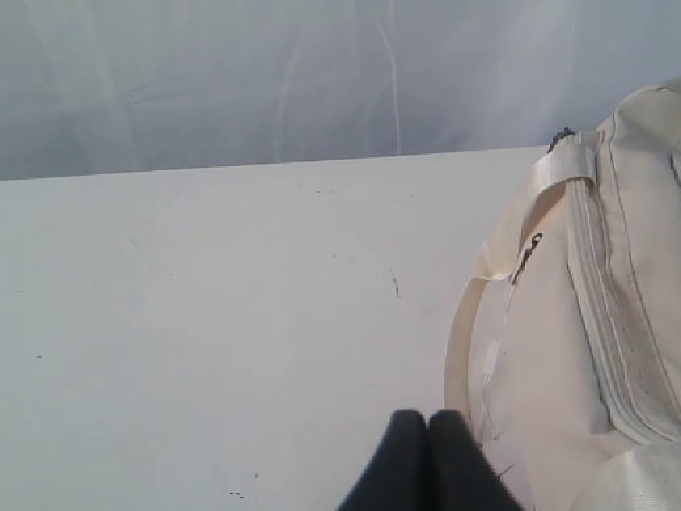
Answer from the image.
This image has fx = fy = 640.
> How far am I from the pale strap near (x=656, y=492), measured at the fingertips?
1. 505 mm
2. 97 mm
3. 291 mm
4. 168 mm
4
